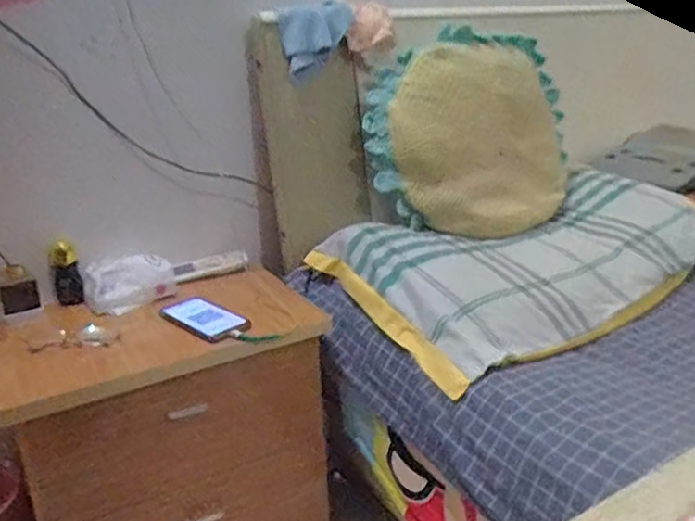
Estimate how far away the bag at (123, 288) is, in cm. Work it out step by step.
Edge pixels: (84, 292), (175, 278)
True size ≈ 14.6 cm
Size in pixels = √((175 - 84)² + (292 - 278)²) = 92 px
Focal length ≈ 620 px
Distance from the camera = focal length · true size / size in pixels = 620 · 14.6 / 92 = 98.4 cm
